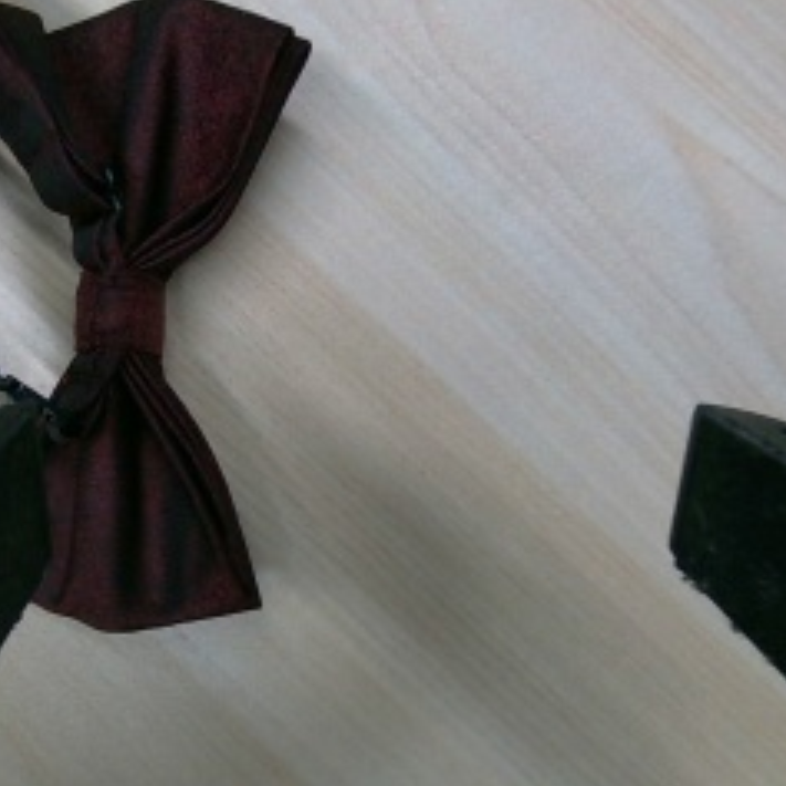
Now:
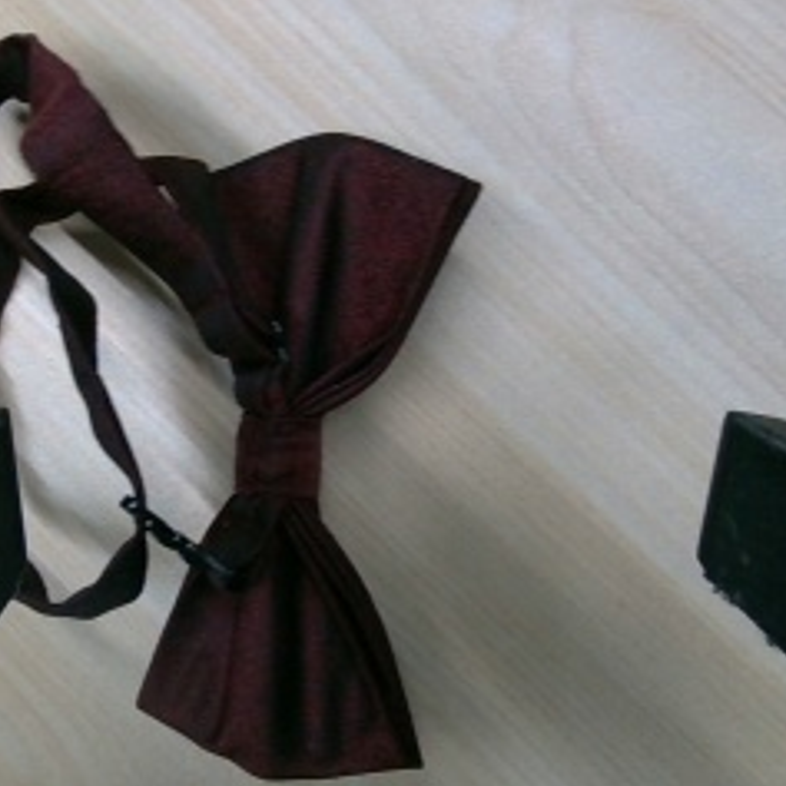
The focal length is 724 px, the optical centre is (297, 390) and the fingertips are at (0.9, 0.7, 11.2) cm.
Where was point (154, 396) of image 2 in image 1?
out of view
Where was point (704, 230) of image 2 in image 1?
[522, 105]
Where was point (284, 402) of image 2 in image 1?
[120, 254]
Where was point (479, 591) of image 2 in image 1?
[317, 448]
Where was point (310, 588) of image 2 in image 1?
[150, 440]
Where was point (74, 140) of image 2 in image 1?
out of view
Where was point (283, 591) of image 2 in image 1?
[124, 445]
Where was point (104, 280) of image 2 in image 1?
out of view
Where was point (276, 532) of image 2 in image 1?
[114, 382]
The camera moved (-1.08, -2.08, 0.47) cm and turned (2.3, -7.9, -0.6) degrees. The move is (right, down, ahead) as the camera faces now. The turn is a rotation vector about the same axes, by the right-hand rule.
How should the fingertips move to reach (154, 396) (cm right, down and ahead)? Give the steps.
In image 1: out of view, so can't triangulate
Depth ≈ 15.7 cm
Right of the camera = (x - centre x) · depth / focal length = (154 - 297) · 15.7 / 724 = -3.1 cm
Down from the camera = (y - centre y) · depth / focal length = (396 - 390) · 15.7 / 724 = 0.1 cm
Offset = (right, down, depth) - fingertips = (-3.1, 0.1, 15.7) - (0.9, 0.7, 11.2) = (-4.0, -0.6, 4.5) cm
Is that point where the fingertips would close? no
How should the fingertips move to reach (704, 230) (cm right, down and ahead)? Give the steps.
In image 1: (522, 105)
Lens distortion: small
With the camera's turn undone = (522, 105) rotated by (-2.3, 7.9, 0.6) degrees = (636, 127)
Parallax in y = 127 - 230 = -103 px
Pixels from centre = 127 - 390 = -263 px
Depth = (focal length · move down - pixels from centre · move ahead) / parallax = (724 · (-2.08) - (-263) · 0.47) / (-103) = (-1505.92 - (-123.61)) / (-103) = -1382.31 / (-103) = 13.4 cm
Right of the camera = (x - centre x) · depth / focal length = (704 - 297) · 13.4 / 724 = 7.5 cm
Down from the camera = (y - centre y) · depth / focal length = (230 - 390) · 13.4 / 724 = -3.0 cm
Offset = (right, down, depth) - fingertips = (7.5, -3.0, 13.4) - (0.9, 0.7, 11.2) = (6.6, -3.7, 2.2) cm
Is that point where the fingertips would close? no
